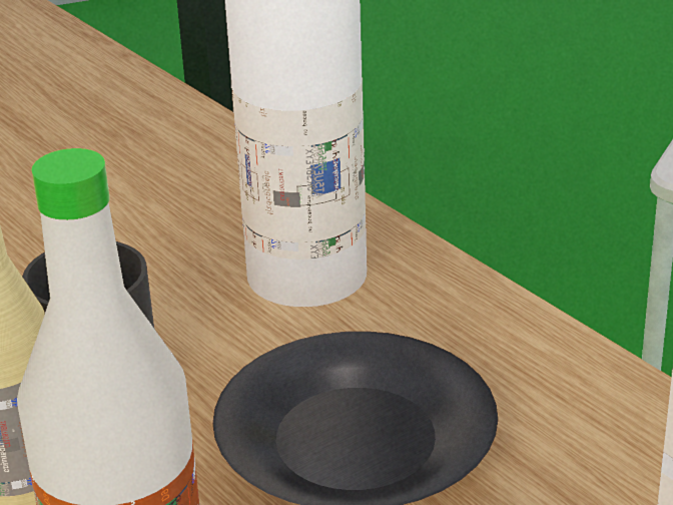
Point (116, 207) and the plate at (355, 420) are 33.6 cm apart.
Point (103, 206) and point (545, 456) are 39.5 cm apart.
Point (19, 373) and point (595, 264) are 195.1 cm apart.
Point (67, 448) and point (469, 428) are 33.2 cm apart.
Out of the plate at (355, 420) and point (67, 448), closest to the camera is point (67, 448).
